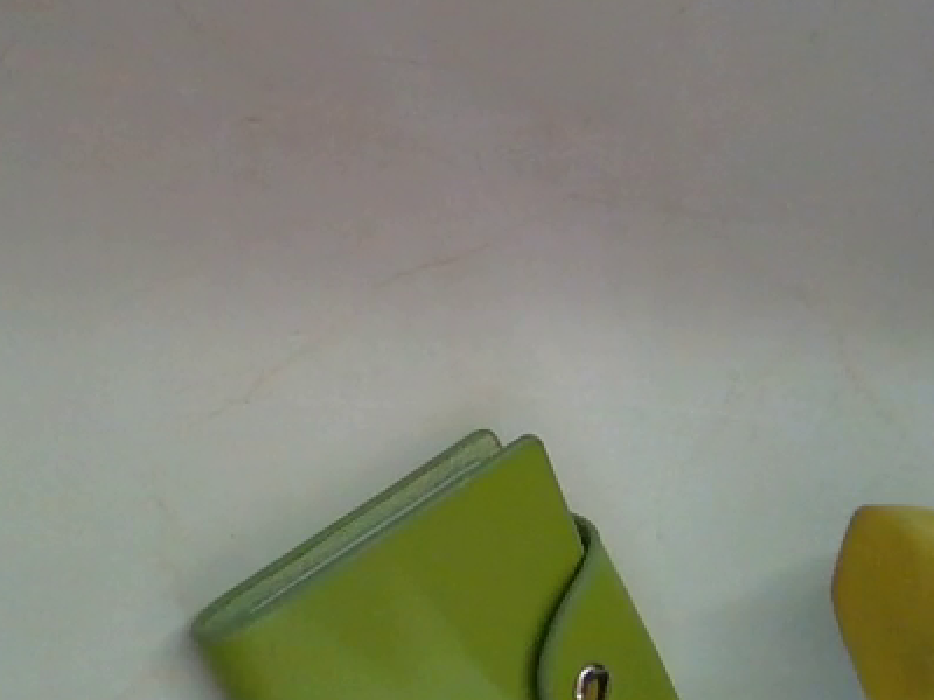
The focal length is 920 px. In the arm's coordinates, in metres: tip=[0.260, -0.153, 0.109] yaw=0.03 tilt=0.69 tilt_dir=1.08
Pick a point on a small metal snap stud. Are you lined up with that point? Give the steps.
Small metal snap stud: pixel (594, 684)
Spot straight below the gripper: (192, 455)
Gap right in the picture ≈ 0.079 m
Gap up in the picture ≈ -0.048 m
Picture right, in the arm's axes = (cos(yaw), sin(yaw)) = (cos(0.03), sin(0.03)) = (1.000, 0.030)
Picture up, in the arm's axes = (-sin(yaw), cos(yaw)) = (-0.030, 1.000)
Move = gap right × picture right + gap up × picture up = 0.079 × (1.000, 0.030) + (-0.048) × (-0.030, 1.000) = (0.080, -0.046) m
Goal = tip + move = (0.260, -0.153) + (0.080, -0.046) = (0.340, -0.199) m
Distance to move = √(0.080² + (-0.046)²) = 0.092 m
Lined up (within 0.02 m)? 0.092 ≥ 0.02, so no
